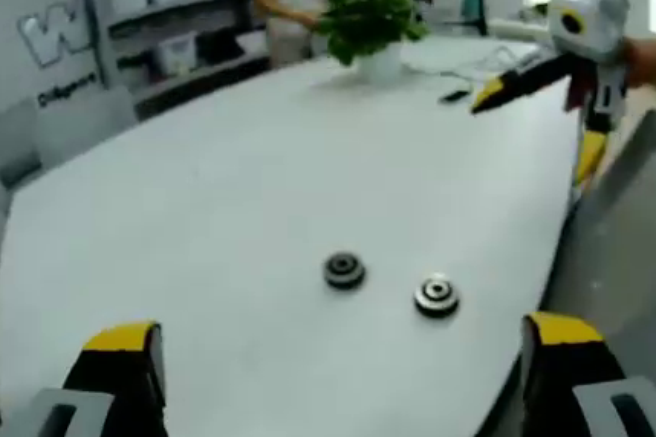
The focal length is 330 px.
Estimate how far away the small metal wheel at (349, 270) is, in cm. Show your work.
True size ≈ 4.2 cm
Endpoints: (323, 270), (364, 270)
Apparent size = 364 − 323 = 41 px
Depth = focal length × true size / apparent size = 330 × 4.2 / 41 = 33.8 cm
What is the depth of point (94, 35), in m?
1.743
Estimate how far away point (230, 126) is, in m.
0.807
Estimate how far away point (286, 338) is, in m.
0.275
